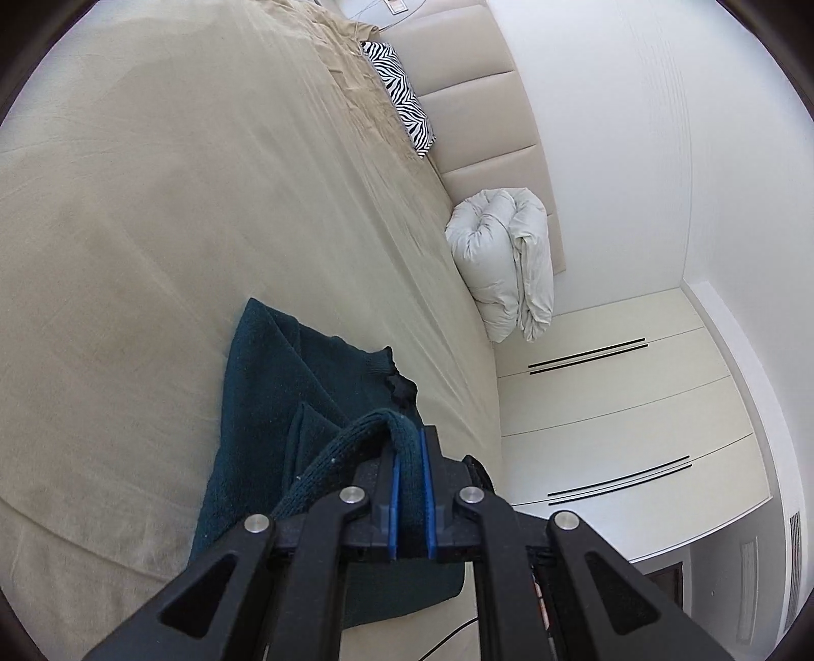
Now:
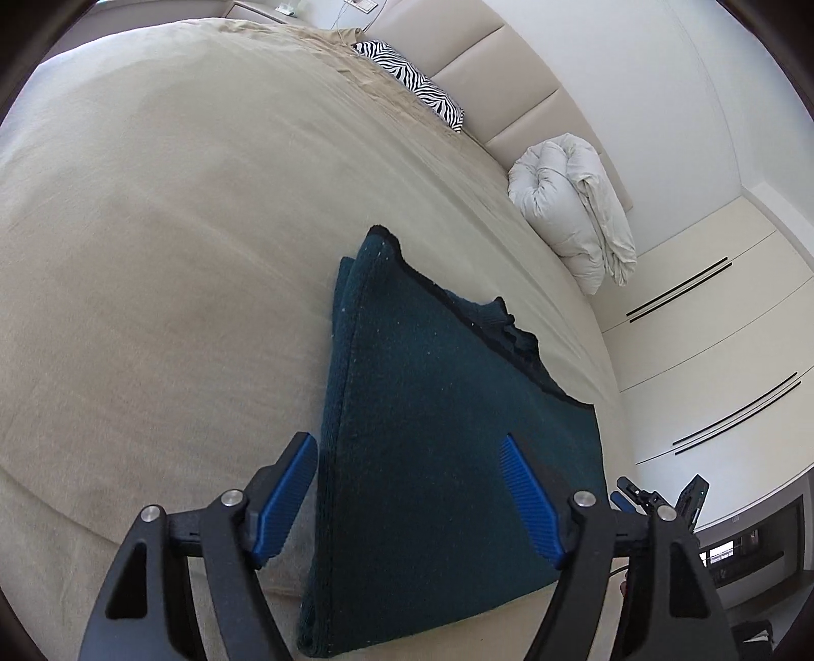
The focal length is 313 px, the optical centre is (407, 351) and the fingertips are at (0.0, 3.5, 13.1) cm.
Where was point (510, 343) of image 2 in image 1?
[388, 391]
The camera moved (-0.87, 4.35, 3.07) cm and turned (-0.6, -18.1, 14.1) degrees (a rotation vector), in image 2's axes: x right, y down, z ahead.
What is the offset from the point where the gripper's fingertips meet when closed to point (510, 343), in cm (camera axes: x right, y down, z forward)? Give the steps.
In image 1: (388, 391)
Lens distortion: small
Corrected for the turn = (388, 391) rotated by (0.6, 18.1, -14.1) degrees = (498, 380)
Shift in y = 380 - 343 = 37 px
Pixels from centre = 380 - 351 = 29 px
Depth = (focal length · move down - pixels from centre · move ahead) / shift = (313 · 4.35 - 29 · 3.07) / 37 = (1361.55 - 89.03) / 37 = 1272.52 / 37 = 34.4 cm
Right of the camera ≈ 11.8 cm
Down from the camera ≈ -0.9 cm
Offset = (right, down, depth) - fingertips = (11.8, -0.9, 34.4) - (0.0, 3.5, 13.1) = (11.8, -4.4, 21.3) cm
Would the fingertips close on that exact spot? no
